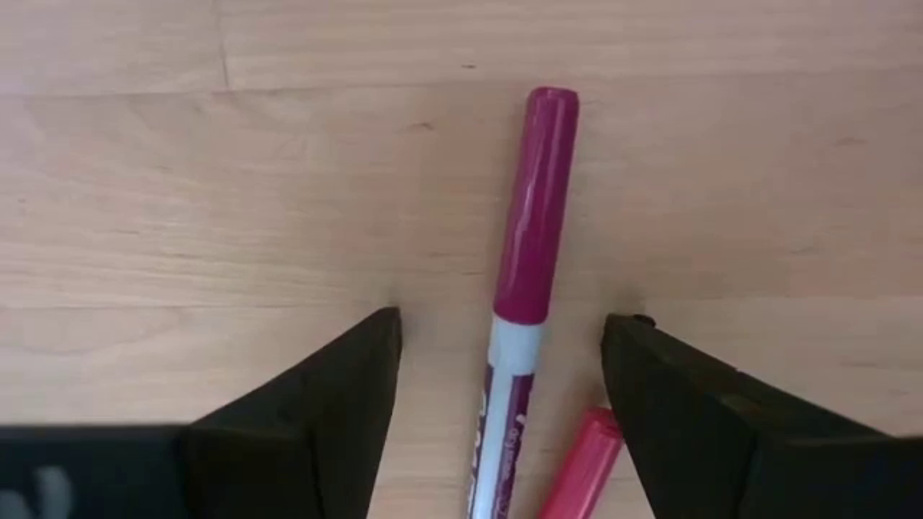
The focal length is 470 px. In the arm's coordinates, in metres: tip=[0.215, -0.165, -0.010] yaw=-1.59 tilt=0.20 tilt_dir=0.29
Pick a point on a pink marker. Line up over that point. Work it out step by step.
Pink marker: at (577, 466)
Spot straight below the gripper: (504, 336)
Offset right in the picture ~ 0.015 m
Offset up in the picture ~ -0.024 m
Picture right, in the arm's axes = (cos(yaw), sin(yaw)) = (cos(-1.59), sin(-1.59)) = (-0.019, -1.000)
Picture up, in the arm's axes = (-sin(yaw), cos(yaw)) = (1.000, -0.019)
Move = offset right * picture right + offset up * picture up = 0.015 * (-0.019, -1.000) + (-0.024) * (1.000, -0.019) = (-0.024, -0.015) m
Goal = tip + move = (0.215, -0.165) + (-0.024, -0.015) = (0.191, -0.180) m
Distance to move = sqrt((-0.024)**2 + (-0.015)**2) = 0.028 m
Lined up already (within 0.02 m)? 0.028 >= 0.02, so no
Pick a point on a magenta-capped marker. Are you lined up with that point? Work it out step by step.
Magenta-capped marker: at (527, 245)
Spot straight below the gripper: (504, 336)
Offset right in the picture ~ 0.003 m
Offset up in the picture ~ 0.024 m
Picture right, in the arm's axes = (cos(yaw), sin(yaw)) = (cos(-1.59), sin(-1.59)) = (-0.019, -1.000)
Picture up, in the arm's axes = (-sin(yaw), cos(yaw)) = (1.000, -0.019)
Move = offset right * picture right + offset up * picture up = 0.003 * (-0.019, -1.000) + 0.024 * (1.000, -0.019) = (0.024, -0.003) m
Goal = tip + move = (0.215, -0.165) + (0.024, -0.003) = (0.239, -0.168) m
Distance to move = sqrt(0.024**2 + (-0.003)**2) = 0.024 m
Lined up (within 0.02 m)? 0.024 >= 0.02, so no
